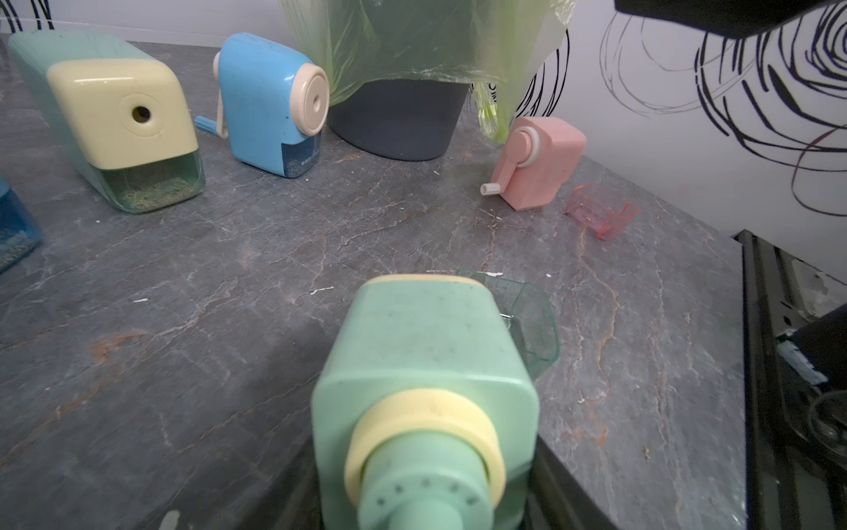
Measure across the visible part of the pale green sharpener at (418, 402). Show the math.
True size: about 4.8 cm
Endpoints: (312, 402), (538, 402)
Apparent size = 538 - 312 = 226 px
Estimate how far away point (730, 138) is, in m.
0.44
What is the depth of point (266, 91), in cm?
21.5
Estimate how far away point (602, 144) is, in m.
0.55
